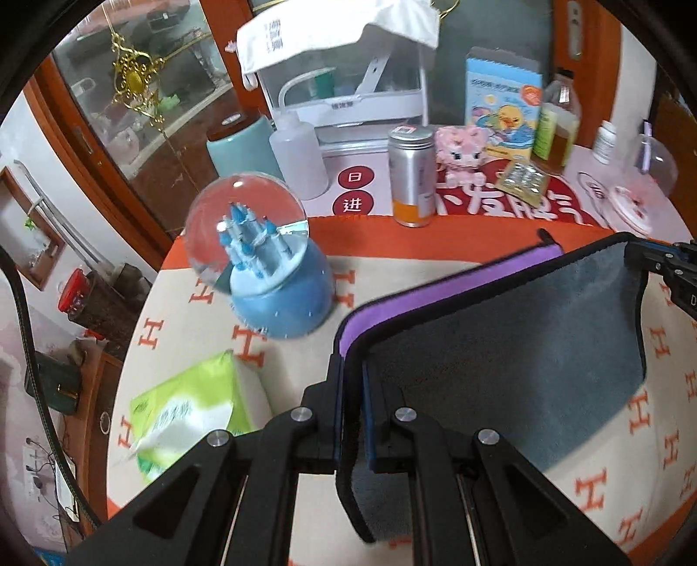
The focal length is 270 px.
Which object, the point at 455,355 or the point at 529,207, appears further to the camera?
the point at 529,207

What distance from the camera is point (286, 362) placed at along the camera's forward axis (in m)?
0.242

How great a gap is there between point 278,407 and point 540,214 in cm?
39.2

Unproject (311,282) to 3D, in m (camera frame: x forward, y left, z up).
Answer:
(0.218, 0.029, 0.010)

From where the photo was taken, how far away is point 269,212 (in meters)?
0.183

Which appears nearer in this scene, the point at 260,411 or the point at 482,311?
the point at 482,311

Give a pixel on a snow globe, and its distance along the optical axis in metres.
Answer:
[257,261], 0.194 metres

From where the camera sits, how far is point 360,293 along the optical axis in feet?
0.874

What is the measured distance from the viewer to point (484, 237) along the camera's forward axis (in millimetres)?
276

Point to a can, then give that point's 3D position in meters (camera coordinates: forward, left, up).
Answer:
[412,173], at (0.245, -0.066, 0.122)

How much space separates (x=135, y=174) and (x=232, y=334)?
0.955 metres

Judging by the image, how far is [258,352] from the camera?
25.3cm

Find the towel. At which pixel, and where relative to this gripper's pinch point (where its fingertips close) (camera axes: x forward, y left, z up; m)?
[514, 330], offset (0.012, -0.104, 0.013)

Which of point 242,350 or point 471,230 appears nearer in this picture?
point 242,350

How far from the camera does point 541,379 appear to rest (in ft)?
0.454

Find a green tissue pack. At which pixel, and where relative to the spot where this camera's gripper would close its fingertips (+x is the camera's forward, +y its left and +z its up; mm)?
[187,409], offset (33, 120, -52)

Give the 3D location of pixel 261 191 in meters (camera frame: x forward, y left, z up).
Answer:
(0.175, 0.061, 0.074)

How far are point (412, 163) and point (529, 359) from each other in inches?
7.98

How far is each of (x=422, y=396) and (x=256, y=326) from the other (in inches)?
6.07

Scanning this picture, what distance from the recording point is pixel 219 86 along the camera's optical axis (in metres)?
1.213

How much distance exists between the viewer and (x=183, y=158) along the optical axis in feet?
2.519
